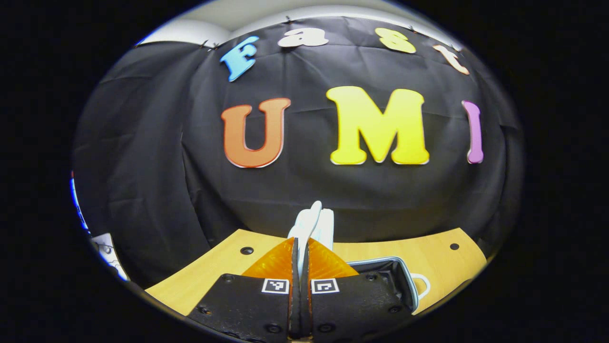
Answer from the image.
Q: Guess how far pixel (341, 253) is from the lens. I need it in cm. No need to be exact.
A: 45 centimetres
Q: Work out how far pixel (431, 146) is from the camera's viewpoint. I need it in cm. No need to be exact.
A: 38 centimetres
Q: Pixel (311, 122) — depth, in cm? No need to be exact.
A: 48 centimetres
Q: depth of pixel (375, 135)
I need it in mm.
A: 428 millimetres
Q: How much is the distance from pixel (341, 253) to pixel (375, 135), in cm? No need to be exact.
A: 47 centimetres
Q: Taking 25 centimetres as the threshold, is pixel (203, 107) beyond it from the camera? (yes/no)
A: Yes
